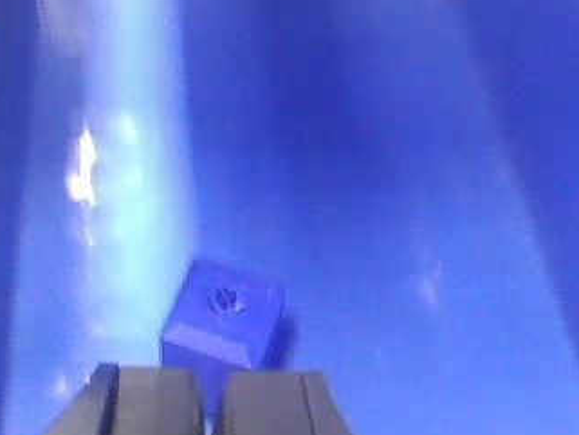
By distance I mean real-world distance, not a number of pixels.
| d(the point at (x=217, y=15), the point at (x=327, y=396)) | 53.3 cm. |
| nearer to lens (the point at (x=504, y=197) / the point at (x=91, y=405)) | The point at (x=91, y=405). |
| camera-to-point at (x=421, y=426) distance | 43.8 cm. |
| larger camera distance the point at (x=217, y=15) or the point at (x=177, y=190) | The point at (x=217, y=15). |
| distance from camera to the point at (x=327, y=396) | 11.0 cm. |
| depth of the point at (x=493, y=141) | 56.0 cm. |
